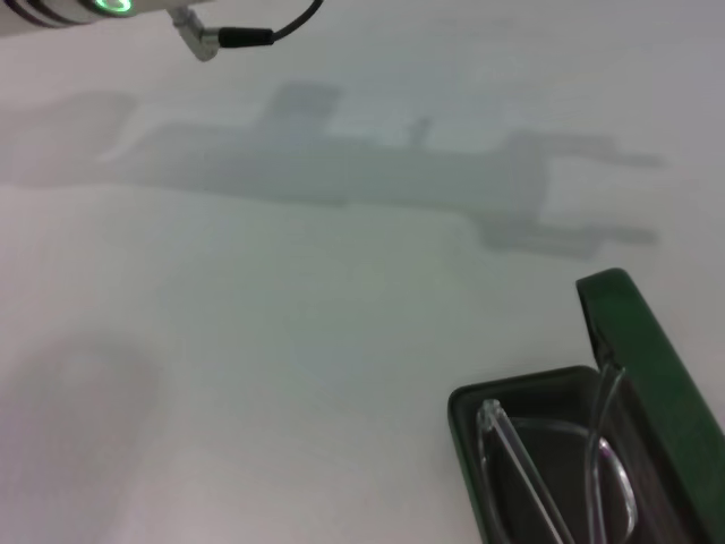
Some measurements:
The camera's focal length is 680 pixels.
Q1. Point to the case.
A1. (x=646, y=375)

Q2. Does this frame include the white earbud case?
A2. No

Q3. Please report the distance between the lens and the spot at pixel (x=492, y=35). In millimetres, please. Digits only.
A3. 480

